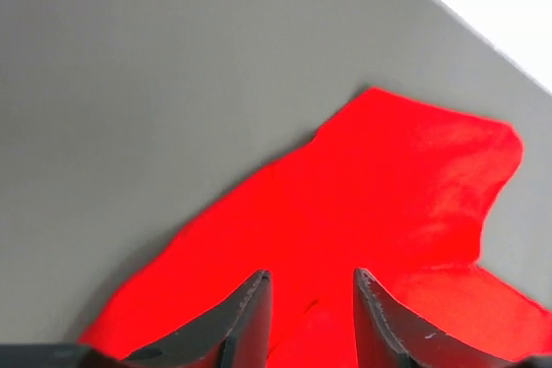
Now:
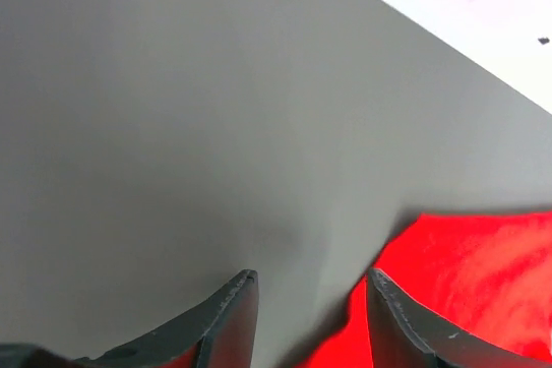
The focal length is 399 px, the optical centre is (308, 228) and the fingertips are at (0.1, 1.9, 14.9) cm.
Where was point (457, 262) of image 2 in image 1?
[404, 141]
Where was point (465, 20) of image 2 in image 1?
out of view
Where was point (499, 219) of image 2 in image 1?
[441, 110]
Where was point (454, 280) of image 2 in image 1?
[401, 155]
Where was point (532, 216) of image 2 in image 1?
[470, 116]
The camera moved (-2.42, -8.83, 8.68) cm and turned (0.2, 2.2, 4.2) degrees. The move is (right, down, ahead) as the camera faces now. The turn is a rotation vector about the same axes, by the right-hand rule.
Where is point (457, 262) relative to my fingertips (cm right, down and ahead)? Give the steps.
Match in image 1: (404, 141)
Lens distortion: small
Corrected for the turn = (404, 141) rotated by (-0.2, -2.2, -4.2) degrees = (381, 137)
Disparity in y = 137 - 262 = -125 px
Pixels from centre = 137 - 228 = -91 px
Depth = (focal length * move down - pixels from centre * move ahead) / disparity = (399 * (-8.83) - (-91) * 8.68) / (-125) = (-3523.17 - (-789.88)) / (-125) = -2733.29 / (-125) = 21.9 cm
Right of the camera = (x - centre x) * depth / focal length = (457 - 308) * 21.9 / 399 = 8.2 cm
Down from the camera = (y - centre y) * depth / focal length = (262 - 228) * 21.9 / 399 = 1.9 cm
Offset = (right, down, depth) - fingertips = (8.2, 1.9, 21.9) - (0.1, 1.9, 14.9) = (8.1, 0.0, 7.0) cm
Would the fingertips close on that exact spot? no
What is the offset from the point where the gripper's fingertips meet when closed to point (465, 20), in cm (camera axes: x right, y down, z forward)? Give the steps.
Match in image 1: out of view, so can't triangulate
Depth by eye ≈ 19.6 cm
Right of the camera = (x - centre x) * depth / focal length = (465 - 308) * 19.6 / 399 = 7.7 cm
Down from the camera = (y - centre y) * depth / focal length = (20 - 228) * 19.6 / 399 = -10.2 cm
Offset = (right, down, depth) - fingertips = (7.7, -10.2, 19.6) - (0.1, 1.9, 14.9) = (7.6, -12.1, 4.7) cm
Would the fingertips close on that exact spot? no
